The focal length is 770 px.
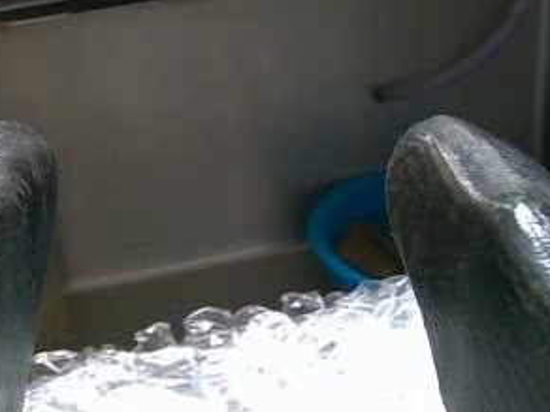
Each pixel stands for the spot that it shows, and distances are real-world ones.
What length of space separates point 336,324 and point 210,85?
0.41 m

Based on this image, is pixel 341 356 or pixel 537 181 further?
pixel 341 356

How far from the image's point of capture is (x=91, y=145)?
520 millimetres

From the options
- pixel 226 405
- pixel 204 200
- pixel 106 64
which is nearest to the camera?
pixel 226 405

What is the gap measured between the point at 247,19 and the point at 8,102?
0.18 meters

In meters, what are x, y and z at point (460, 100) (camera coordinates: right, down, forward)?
(0.139, -0.081, 0.582)

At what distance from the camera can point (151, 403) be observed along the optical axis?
125 millimetres

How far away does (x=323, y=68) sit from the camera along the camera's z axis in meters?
0.54

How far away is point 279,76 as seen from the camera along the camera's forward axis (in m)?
0.54

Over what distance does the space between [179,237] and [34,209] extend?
48.7 cm

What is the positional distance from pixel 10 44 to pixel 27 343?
438mm

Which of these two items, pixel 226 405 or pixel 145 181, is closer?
pixel 226 405

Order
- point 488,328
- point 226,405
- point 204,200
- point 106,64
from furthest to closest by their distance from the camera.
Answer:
point 204,200 → point 106,64 → point 226,405 → point 488,328

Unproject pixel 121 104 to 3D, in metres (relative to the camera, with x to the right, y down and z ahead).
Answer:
(-0.108, -0.071, 0.514)

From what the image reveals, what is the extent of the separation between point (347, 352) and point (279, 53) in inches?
16.50

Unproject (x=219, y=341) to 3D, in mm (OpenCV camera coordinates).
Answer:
(-10, 24, 135)

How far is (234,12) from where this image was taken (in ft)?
1.67

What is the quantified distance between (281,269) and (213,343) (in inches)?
17.22

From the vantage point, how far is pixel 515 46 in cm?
57.3

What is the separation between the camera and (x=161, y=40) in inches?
19.79

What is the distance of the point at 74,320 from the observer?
533 millimetres

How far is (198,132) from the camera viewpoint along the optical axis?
538 millimetres
